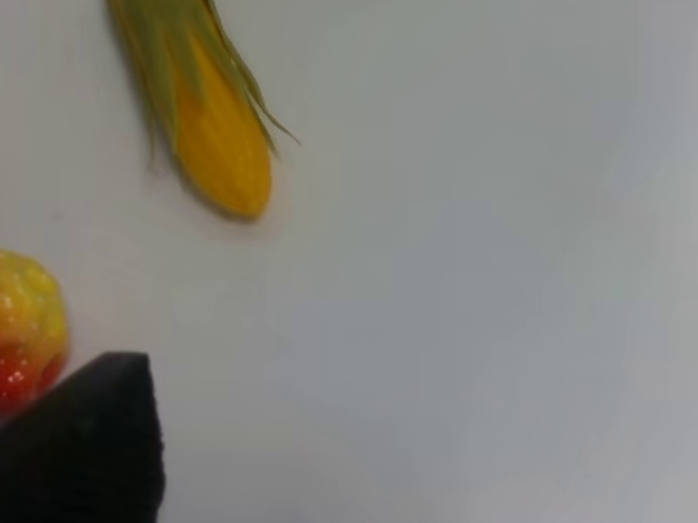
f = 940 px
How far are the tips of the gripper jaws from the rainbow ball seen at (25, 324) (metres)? 0.268
